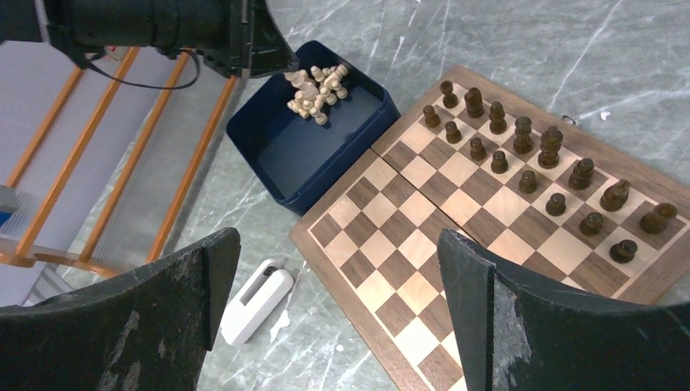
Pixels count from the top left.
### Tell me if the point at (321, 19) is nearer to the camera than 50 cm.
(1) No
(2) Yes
(1) No

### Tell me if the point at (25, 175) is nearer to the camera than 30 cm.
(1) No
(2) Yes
(1) No

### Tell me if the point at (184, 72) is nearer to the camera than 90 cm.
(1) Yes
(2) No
(1) Yes

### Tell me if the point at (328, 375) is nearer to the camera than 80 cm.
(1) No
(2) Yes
(2) Yes

